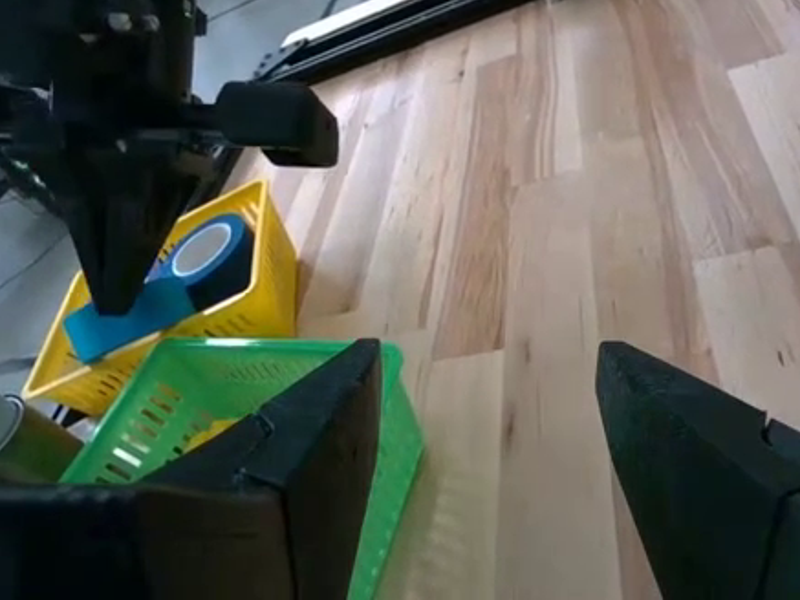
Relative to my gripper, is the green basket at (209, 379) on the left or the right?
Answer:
Going by the photo, left.
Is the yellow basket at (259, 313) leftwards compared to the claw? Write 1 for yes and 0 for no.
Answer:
1
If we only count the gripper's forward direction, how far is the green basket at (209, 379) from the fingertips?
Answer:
17.0 cm more.
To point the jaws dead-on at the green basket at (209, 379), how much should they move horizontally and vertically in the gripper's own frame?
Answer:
It's 12.9 cm left and 9.8 cm down in the gripper's frame.
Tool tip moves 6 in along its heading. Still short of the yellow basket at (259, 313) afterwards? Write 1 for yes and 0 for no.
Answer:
1
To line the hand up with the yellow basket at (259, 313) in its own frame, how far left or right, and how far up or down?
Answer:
Shift 11.0 cm left and 7.4 cm down.
